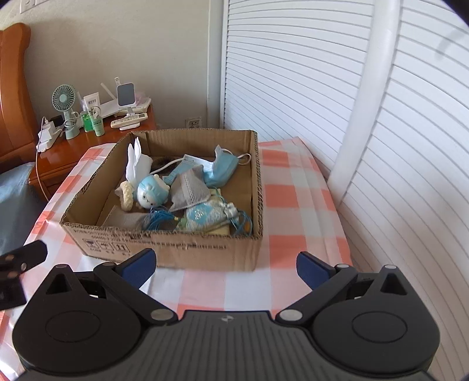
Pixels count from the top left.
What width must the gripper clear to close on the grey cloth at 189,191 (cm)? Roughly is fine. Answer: Somewhere near 5 centimetres.
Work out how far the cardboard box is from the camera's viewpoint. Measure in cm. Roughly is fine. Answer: 24 centimetres or so.
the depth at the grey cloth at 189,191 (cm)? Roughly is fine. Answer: It's about 31 centimetres away.
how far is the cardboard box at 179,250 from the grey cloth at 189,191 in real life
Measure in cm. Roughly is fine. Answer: Looks like 10 centimetres.
